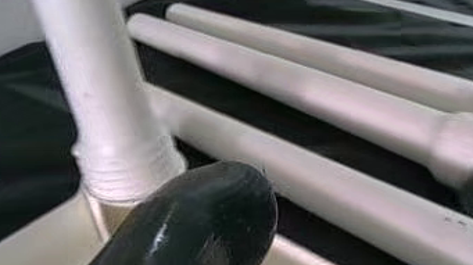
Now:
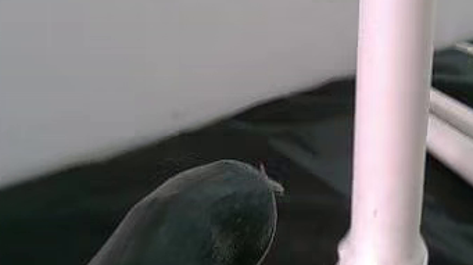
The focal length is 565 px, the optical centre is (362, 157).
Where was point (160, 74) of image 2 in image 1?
out of view
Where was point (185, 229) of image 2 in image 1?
on the gripper
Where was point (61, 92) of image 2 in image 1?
out of view
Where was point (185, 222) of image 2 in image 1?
on the gripper
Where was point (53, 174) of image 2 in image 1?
out of view
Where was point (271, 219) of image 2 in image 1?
on the gripper
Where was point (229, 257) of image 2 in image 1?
on the gripper
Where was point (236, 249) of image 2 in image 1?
on the gripper
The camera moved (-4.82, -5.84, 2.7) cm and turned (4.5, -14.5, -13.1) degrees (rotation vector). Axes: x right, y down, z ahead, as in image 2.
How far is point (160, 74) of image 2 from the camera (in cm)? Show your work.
Match in image 1: out of view, so can't triangulate
Depth by eye: about 51.0 cm
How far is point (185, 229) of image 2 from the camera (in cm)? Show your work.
Match in image 1: it moves with the camera, so can't triangulate
Depth by eye: about 7.1 cm
